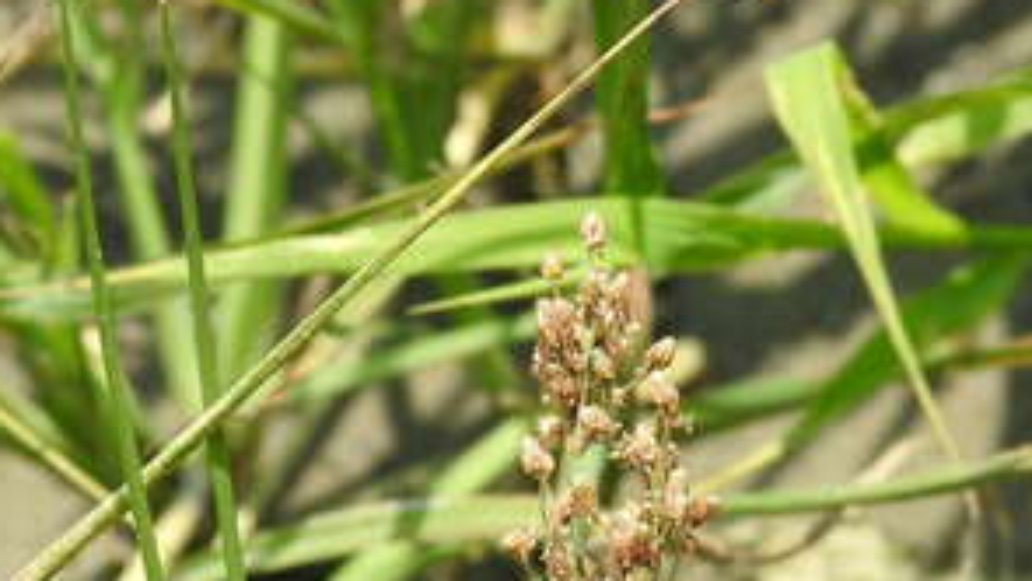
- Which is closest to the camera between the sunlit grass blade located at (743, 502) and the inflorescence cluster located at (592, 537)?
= inflorescence cluster
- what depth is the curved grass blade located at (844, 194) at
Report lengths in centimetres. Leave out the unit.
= 29.9
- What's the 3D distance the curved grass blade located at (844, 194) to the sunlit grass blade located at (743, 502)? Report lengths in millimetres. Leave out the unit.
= 29
